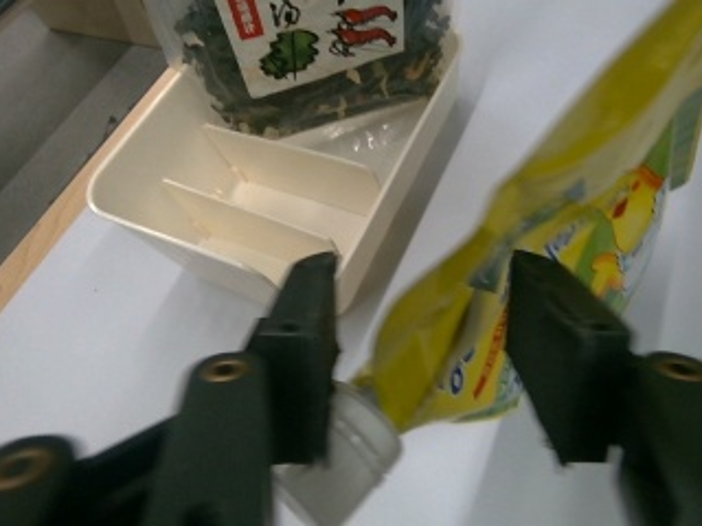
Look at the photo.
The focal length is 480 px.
camera distance difference the point at (354,426) vs the point at (259,421): 2.3 centimetres
d_depth(the point at (62,20), the point at (325,191)): 138.8 centimetres
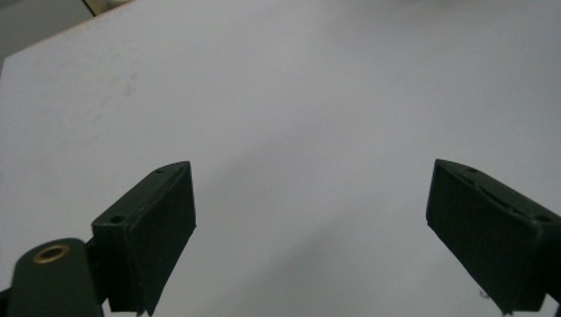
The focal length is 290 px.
camera distance difference the point at (62,128) vs the point at (474,291): 11.8 centimetres
d_depth(the point at (377,57), the point at (258,250)): 7.1 centimetres
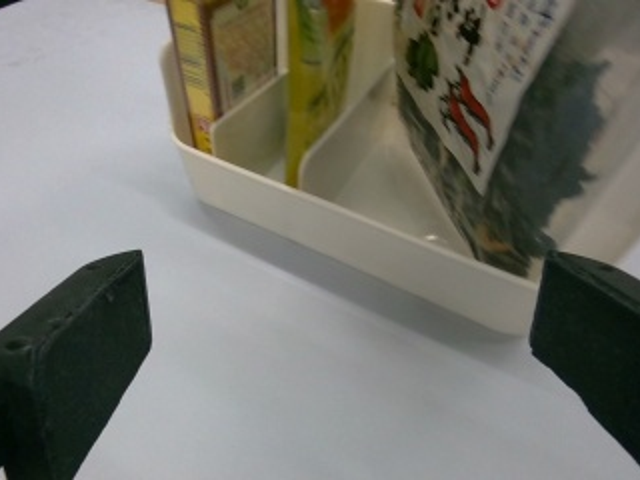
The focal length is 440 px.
camera distance difference the point at (149,123) vs the point at (343,33): 10.3 centimetres
d_depth(the point at (153,47), the point at (597,197)): 27.3 centimetres
